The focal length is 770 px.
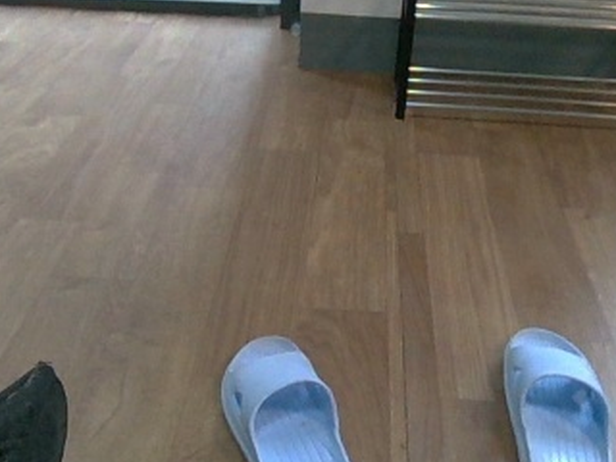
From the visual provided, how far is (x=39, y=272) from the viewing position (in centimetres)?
96.5

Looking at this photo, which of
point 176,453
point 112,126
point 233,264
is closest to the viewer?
point 176,453

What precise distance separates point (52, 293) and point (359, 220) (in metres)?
0.418

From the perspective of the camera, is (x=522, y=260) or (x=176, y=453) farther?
(x=522, y=260)

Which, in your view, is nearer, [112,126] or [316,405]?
[316,405]

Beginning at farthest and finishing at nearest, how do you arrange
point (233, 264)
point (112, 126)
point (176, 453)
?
point (112, 126)
point (233, 264)
point (176, 453)

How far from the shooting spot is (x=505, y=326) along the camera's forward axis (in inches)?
34.83

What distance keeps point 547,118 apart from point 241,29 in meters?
0.750

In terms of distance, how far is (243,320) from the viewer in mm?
889

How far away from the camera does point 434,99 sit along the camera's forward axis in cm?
144.5

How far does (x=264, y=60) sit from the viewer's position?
5.264 feet

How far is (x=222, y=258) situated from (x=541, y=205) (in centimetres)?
47.5

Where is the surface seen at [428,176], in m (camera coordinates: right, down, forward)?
(0.186, -0.085, 1.191)

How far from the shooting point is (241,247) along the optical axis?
1.017m

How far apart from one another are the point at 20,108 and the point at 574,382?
41.69 inches

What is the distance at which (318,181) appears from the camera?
116.7 cm

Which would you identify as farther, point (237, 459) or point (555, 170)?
point (555, 170)

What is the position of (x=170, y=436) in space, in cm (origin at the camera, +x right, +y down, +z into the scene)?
(-13.3, 19.8, 74.0)

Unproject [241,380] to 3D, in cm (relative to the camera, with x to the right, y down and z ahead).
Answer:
(-6.6, 14.9, 77.0)

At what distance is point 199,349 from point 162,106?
26.31 inches

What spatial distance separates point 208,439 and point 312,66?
99.3 centimetres

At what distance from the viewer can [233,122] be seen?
52.87 inches

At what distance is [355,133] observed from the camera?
4.313 feet
